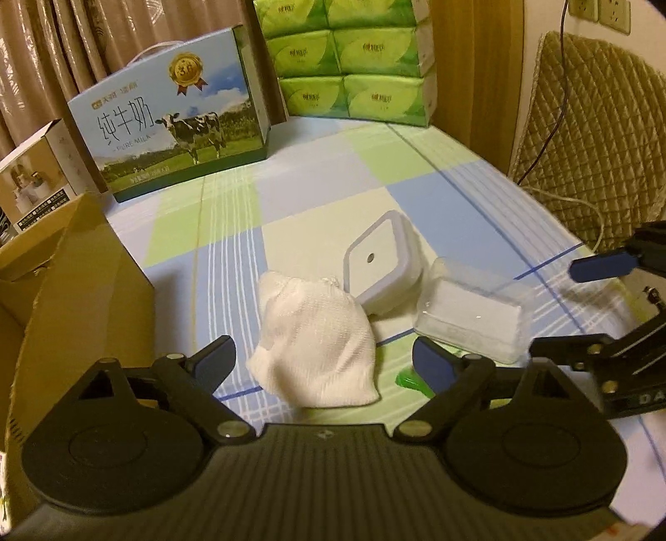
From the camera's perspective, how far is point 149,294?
27.0 cm

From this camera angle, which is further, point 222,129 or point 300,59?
point 300,59

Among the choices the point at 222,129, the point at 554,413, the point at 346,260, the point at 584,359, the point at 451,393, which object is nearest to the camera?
the point at 554,413

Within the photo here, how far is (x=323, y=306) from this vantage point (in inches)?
7.42

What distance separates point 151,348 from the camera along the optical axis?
23.4cm

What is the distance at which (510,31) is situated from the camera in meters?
0.50

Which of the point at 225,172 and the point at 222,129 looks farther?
the point at 225,172

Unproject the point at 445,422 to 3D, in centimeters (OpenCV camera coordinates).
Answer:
(2.8, 3.6, 6.1)

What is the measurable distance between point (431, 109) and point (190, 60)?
364 mm

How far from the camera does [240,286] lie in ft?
0.90

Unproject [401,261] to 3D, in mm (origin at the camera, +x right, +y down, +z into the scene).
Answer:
(48, -2, 194)

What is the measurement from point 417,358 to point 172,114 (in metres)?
0.41

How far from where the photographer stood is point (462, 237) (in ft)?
0.89

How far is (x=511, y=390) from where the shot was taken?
77 mm

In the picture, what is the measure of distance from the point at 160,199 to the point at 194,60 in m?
0.21

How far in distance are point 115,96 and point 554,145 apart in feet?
2.85

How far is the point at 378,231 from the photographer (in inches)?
8.87

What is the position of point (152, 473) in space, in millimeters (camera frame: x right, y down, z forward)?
(-32, 39, 41)

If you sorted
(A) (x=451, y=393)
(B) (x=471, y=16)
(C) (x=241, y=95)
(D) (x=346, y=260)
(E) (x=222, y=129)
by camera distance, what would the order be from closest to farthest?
(A) (x=451, y=393), (D) (x=346, y=260), (C) (x=241, y=95), (E) (x=222, y=129), (B) (x=471, y=16)

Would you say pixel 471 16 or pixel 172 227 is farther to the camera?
pixel 471 16

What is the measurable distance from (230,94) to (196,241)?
199 millimetres

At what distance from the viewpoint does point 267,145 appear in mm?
445

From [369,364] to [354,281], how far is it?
0.06 meters
